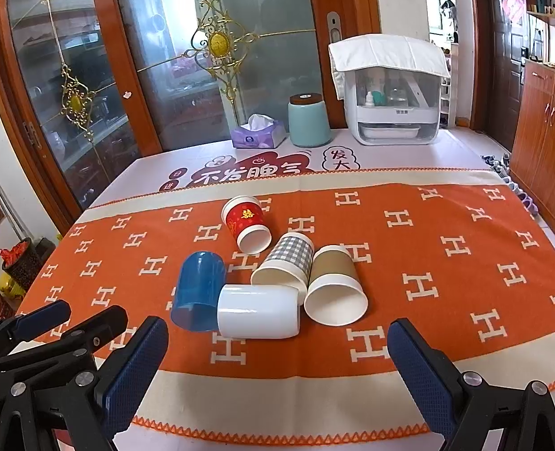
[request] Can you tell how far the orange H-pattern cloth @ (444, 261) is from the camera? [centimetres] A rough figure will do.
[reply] ~37 cm
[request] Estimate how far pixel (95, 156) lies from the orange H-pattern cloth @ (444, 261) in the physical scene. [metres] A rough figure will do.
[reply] ~1.44 m
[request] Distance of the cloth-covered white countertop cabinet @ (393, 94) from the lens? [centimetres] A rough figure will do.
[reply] ~63 cm
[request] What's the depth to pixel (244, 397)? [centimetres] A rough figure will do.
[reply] ~27 cm
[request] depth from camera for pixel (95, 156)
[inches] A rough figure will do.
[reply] ~44 in
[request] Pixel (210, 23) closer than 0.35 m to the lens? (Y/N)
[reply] N
